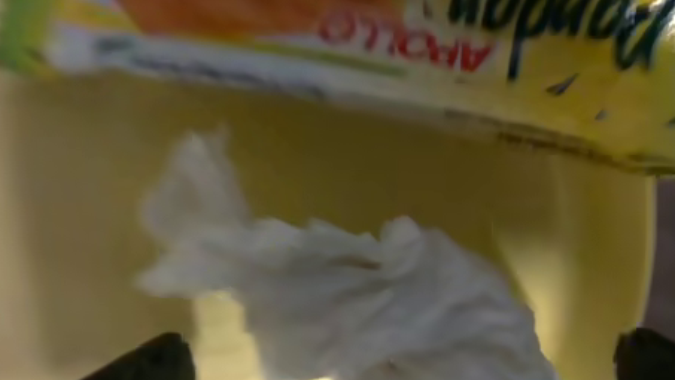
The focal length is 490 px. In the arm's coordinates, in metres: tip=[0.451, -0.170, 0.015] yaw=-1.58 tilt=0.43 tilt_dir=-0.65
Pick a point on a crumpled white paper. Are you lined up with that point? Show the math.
Crumpled white paper: pixel (367, 307)
Going straight down, the gripper lands at: (396, 356)
Gap right in the image ≈ -0.008 m
Gap up in the image ≈ 0.015 m
Image right, in the arm's axes = (cos(yaw), sin(yaw)) = (cos(-1.58), sin(-1.58)) = (-0.009, -1.000)
Image up, in the arm's axes = (-sin(yaw), cos(yaw)) = (1.000, -0.009)
Move = gap right · image right + gap up · image up = -0.008 · (-0.009, -1.000) + 0.015 · (1.000, -0.009) = (0.015, 0.008) m
New position = tip + move = (0.451, -0.170) + (0.015, 0.008) = (0.466, -0.162) m
Distance to move = √(0.015² + 0.008²) = 0.017 m
Lined up (within 0.02 m)? 0.017 < 0.02, so yes
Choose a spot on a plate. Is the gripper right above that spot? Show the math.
Plate: pixel (55, 215)
Going straight down, the gripper lands at: (396, 356)
Gap right in the image ≈ -0.064 m
Gap up in the image ≈ 0.027 m
Image right, in the arm's axes = (cos(yaw), sin(yaw)) = (cos(-1.58), sin(-1.58)) = (-0.009, -1.000)
Image up, in the arm's axes = (-sin(yaw), cos(yaw)) = (1.000, -0.009)
Move = gap right · image right + gap up · image up = -0.064 · (-0.009, -1.000) + 0.027 · (1.000, -0.009) = (0.028, 0.064) m
New position = tip + move = (0.451, -0.170) + (0.028, 0.064) = (0.479, -0.106) m
Distance to move = √(0.028² + 0.064²) = 0.070 m
Lined up (within 0.02 m)? 0.070 ≥ 0.02, so no
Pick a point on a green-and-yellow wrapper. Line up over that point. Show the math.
Green-and-yellow wrapper: pixel (398, 20)
Going straight down, the gripper lands at: (396, 356)
Gap right in the image ≈ -0.001 m
Gap up in the image ≈ 0.065 m
Image right, in the arm's axes = (cos(yaw), sin(yaw)) = (cos(-1.58), sin(-1.58)) = (-0.009, -1.000)
Image up, in the arm's axes = (-sin(yaw), cos(yaw)) = (1.000, -0.009)
Move = gap right · image right + gap up · image up = -0.001 · (-0.009, -1.000) + 0.065 · (1.000, -0.009) = (0.065, 0.000) m
New position = tip + move = (0.451, -0.170) + (0.065, 0.000) = (0.516, -0.170) m
Distance to move = √(0.065² + 0.000²) = 0.065 m
Lined up to begin with (within 0.02 m)? 0.065 ≥ 0.02, so no
